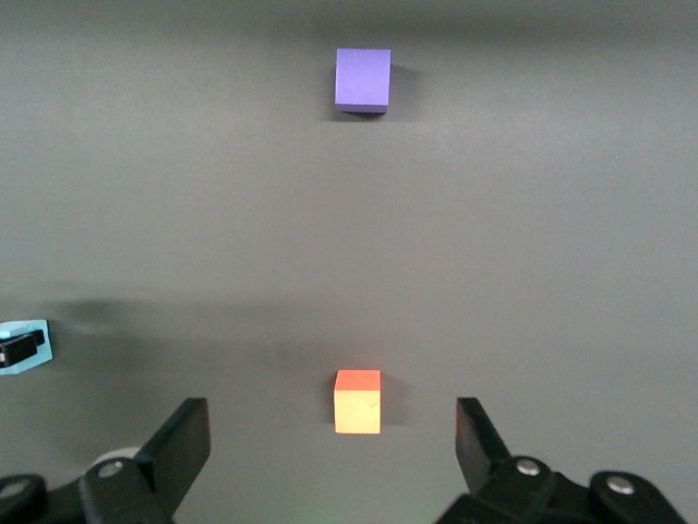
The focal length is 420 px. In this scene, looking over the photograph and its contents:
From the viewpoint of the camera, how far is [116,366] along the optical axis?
24.69 inches

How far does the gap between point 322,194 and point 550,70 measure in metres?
0.322

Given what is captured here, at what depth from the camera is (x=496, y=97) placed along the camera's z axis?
525mm

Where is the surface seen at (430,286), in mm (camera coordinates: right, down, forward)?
(107, 31, 577)

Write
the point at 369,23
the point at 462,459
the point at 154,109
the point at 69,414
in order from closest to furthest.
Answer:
the point at 462,459 < the point at 369,23 < the point at 154,109 < the point at 69,414

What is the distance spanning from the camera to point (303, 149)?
1.803 feet

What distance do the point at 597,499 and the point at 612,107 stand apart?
0.559 meters

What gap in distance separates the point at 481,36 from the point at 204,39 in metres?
0.345

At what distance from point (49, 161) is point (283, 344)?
0.406 meters

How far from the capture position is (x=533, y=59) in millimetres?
514

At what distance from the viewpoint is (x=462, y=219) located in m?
0.557

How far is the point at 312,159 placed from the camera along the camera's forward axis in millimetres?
552

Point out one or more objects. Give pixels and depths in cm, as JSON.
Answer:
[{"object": "purple block", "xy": [362, 80], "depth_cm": 47.7}, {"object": "orange block", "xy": [359, 401], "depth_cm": 55.9}, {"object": "blue block", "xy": [45, 347], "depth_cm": 60.5}]

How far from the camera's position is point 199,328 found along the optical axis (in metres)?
0.607

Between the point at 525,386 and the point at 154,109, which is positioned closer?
the point at 154,109

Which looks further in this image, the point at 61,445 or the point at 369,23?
the point at 61,445

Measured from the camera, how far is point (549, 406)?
602 mm

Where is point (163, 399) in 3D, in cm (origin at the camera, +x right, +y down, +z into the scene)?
(-28.5, 20.4, 63.3)
